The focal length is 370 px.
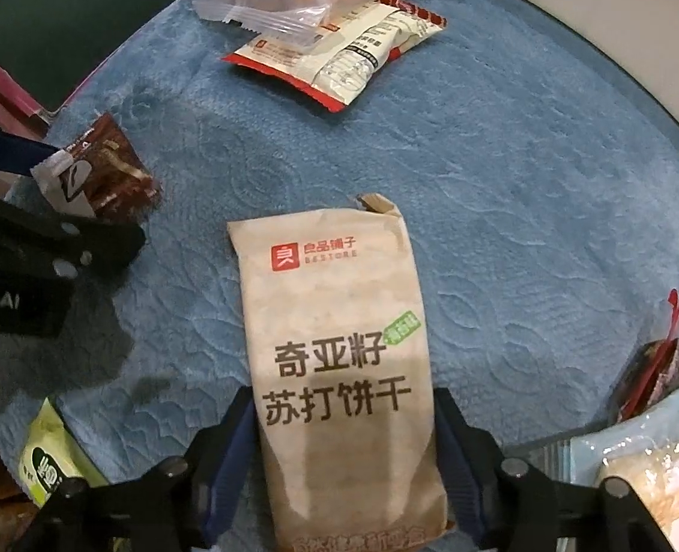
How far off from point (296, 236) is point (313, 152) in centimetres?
4.0

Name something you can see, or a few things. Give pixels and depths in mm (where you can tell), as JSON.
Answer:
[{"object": "white tray", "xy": [643, 6]}, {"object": "green packet", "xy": [42, 463]}, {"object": "tan soda cracker packet", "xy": [343, 367], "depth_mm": 109}, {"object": "red-edged white packet", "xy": [355, 54], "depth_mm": 133}, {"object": "blue towel", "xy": [523, 139], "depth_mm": 138}]

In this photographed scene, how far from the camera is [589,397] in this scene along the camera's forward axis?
4.45 inches

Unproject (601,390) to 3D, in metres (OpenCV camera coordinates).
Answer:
(0.104, 0.044, 0.113)

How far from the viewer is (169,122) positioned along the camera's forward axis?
0.15 m

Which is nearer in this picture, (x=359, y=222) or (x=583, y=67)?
(x=359, y=222)

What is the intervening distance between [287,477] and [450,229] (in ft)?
0.33

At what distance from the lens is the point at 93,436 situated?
0.12 m

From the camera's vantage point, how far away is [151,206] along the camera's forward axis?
5.37 inches

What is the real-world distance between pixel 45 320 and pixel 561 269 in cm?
17.0

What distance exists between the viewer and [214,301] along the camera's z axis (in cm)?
12.7

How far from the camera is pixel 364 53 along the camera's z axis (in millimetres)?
133

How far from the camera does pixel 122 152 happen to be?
0.445 ft

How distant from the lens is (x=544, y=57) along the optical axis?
0.15 m

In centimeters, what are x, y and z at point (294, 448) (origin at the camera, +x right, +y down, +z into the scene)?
(-1.4, 5.2, 10.3)

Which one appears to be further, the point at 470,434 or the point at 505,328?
the point at 505,328

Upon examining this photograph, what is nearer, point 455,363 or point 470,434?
point 470,434

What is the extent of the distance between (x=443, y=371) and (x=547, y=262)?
0.195 ft
